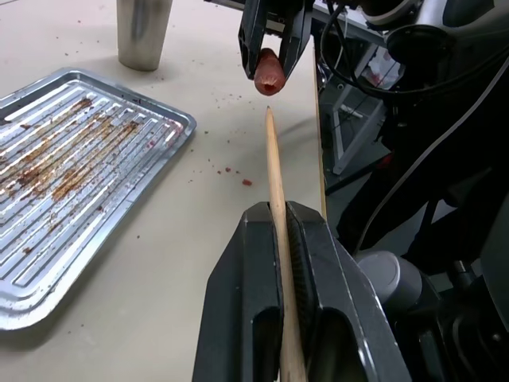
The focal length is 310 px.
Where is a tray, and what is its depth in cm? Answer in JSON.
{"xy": [85, 142], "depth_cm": 25.7}
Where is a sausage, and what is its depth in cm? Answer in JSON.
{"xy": [269, 76], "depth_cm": 18.5}
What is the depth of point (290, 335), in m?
0.066
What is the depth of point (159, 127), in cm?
29.9
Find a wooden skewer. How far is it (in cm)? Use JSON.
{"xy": [290, 357], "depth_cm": 6.4}
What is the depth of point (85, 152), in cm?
25.0
